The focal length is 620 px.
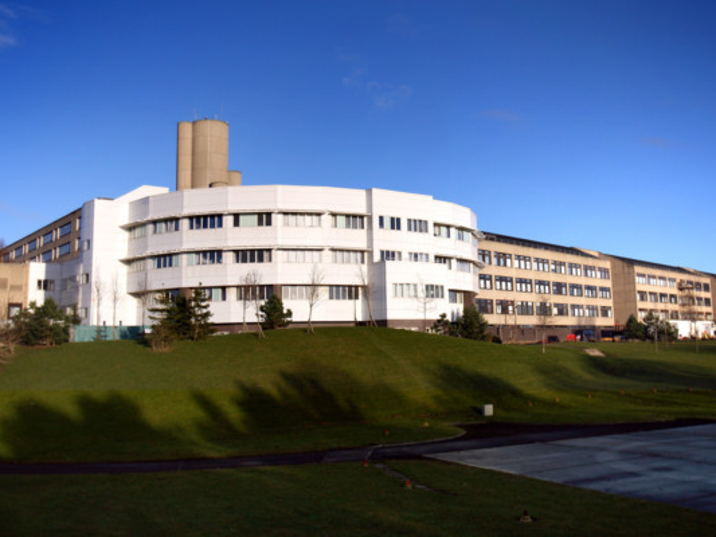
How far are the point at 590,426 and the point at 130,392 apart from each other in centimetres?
2612

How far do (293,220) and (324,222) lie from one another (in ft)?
11.3

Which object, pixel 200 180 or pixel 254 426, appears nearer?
pixel 254 426

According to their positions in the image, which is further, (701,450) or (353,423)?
(353,423)

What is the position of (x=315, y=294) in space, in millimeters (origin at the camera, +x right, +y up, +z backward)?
(-4527, -2762, -65190)

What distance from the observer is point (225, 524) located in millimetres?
12818

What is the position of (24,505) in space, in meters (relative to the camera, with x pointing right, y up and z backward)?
(-8.01, -5.70, -14.96)

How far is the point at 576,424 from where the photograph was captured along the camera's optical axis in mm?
30097

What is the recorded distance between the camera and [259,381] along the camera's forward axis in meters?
40.3

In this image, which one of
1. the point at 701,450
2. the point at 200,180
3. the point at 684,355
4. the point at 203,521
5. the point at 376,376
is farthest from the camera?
the point at 200,180

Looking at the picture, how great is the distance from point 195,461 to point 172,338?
28445 millimetres

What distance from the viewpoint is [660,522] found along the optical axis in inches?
489

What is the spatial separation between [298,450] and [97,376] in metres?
21.5

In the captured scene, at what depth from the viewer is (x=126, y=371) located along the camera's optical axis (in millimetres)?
42680

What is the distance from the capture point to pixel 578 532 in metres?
11.9

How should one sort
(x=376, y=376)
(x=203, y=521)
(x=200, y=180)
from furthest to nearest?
(x=200, y=180)
(x=376, y=376)
(x=203, y=521)

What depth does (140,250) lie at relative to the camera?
243ft

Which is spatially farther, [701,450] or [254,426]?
[254,426]

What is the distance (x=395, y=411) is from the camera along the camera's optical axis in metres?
36.4

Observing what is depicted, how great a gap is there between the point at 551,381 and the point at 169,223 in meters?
46.8

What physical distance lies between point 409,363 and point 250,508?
1281 inches

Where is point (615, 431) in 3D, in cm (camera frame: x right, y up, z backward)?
(1142, -723, -2721)

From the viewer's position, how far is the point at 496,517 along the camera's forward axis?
43.3 feet
